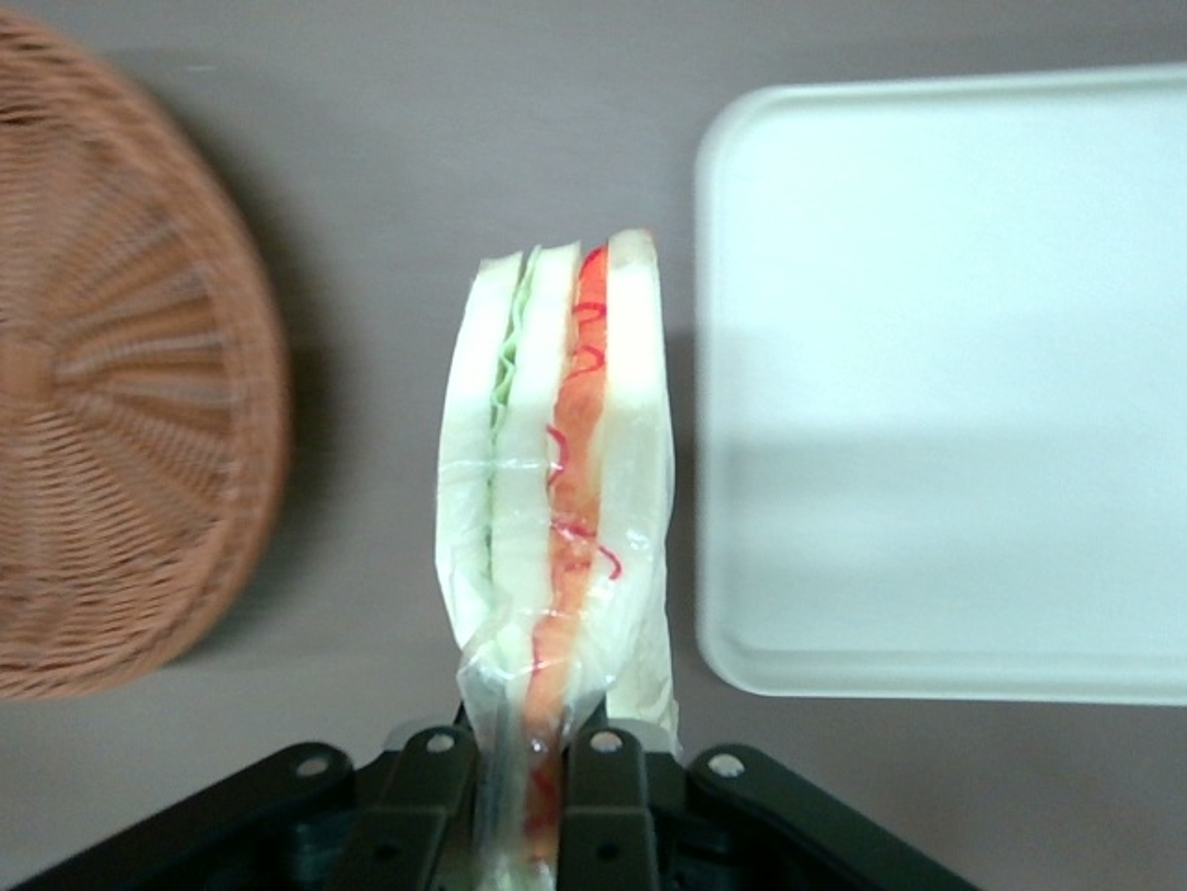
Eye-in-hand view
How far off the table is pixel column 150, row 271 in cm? 1.5
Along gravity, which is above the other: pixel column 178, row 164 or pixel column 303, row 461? pixel column 178, row 164
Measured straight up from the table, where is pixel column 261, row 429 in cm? 5.9
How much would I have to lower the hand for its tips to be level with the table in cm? 17.6
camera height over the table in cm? 32.3
